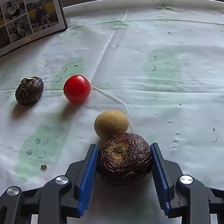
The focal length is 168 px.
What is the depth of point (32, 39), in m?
0.330
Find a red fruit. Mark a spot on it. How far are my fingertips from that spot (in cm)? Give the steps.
Where the fingertips would meet: at (125, 151), depth ≈ 12.9 cm
Red fruit: at (76, 88), depth ≈ 16.5 cm
Forward = object depth - fingertip depth = 16.5 - 12.9 = 3.6 cm
Right of the fingertips ≈ -4.9 cm
Down from the fingertips ≈ -5.3 cm
Distance = √(forward² + right² + down²) = √(3.6² + (-4.9)² + (-5.3)²) = 8.1 cm
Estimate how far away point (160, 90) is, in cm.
16.9
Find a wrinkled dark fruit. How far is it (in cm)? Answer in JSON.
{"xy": [124, 157], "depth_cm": 10.0}
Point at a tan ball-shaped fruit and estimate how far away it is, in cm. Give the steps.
Location: (111, 124)
Edge pixels: (95, 130), (127, 117)
Size in the image = √((127 - 95)² + (130 - 117)²) = 35 px
True size ≈ 2.8 cm
Depth = focal length × true size / size in the image = 168 × 2.8 / 35 = 13.4 cm
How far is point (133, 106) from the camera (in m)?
0.161
